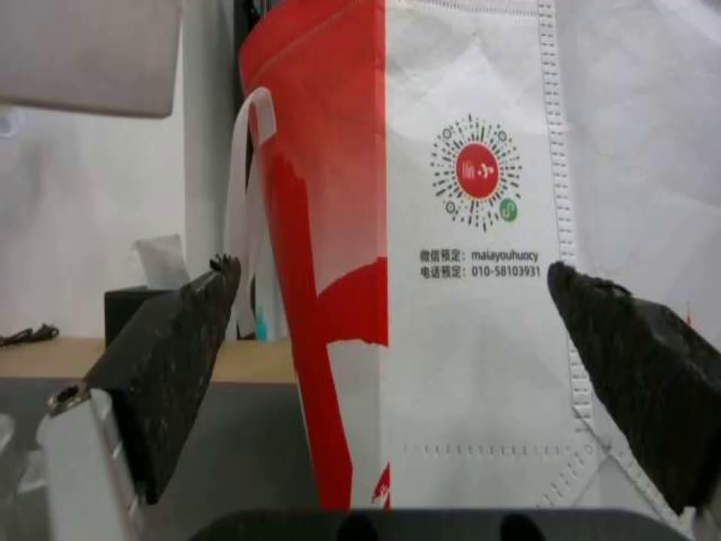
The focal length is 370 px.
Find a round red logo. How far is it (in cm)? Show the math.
Location: (477, 166)
Edges: (455, 170), (498, 170)
Size in pixels = 498 − 455 = 43 px
Physical size ≈ 2.2 cm
Depth = focal length × physical size / size in pixels = 370 × 2.2 / 43 = 18.9 cm
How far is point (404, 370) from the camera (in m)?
0.181
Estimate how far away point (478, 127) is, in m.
0.190
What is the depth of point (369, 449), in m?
0.185
